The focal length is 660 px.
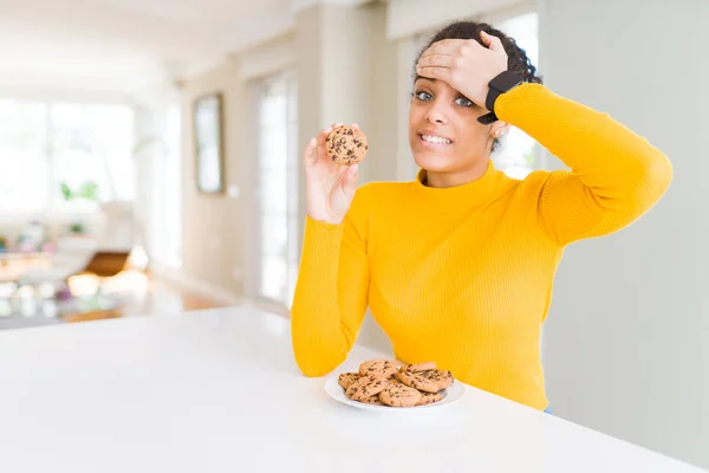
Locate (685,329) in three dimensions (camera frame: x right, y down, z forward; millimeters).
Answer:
(1215, 340, 2422)

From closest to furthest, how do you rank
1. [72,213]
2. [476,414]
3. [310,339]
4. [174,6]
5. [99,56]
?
[476,414], [310,339], [174,6], [99,56], [72,213]

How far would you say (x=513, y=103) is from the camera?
107 cm

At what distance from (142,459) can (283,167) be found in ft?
17.3

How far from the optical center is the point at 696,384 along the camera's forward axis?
2385 millimetres

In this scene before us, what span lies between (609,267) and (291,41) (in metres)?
3.63

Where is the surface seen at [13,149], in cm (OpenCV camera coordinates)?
(-468, -119, 908)

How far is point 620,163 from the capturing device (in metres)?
0.98

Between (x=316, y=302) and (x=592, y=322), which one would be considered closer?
(x=316, y=302)

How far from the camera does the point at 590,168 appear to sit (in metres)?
1.02

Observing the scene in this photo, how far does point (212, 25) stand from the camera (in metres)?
5.97

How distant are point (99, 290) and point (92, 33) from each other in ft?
8.64

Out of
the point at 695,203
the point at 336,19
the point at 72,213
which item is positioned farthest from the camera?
the point at 72,213

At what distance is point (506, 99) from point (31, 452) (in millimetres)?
856

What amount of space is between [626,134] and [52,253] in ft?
22.9

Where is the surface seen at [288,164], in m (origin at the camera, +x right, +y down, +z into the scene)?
(-0.58, -0.63, 5.84)

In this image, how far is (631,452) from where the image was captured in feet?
2.65

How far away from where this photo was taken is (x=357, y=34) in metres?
4.55

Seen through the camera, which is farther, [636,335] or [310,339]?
[636,335]

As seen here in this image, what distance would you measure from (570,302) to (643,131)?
0.80 m

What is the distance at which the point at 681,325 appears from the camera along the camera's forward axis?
244 cm

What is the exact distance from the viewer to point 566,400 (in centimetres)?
293

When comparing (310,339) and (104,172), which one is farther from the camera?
(104,172)
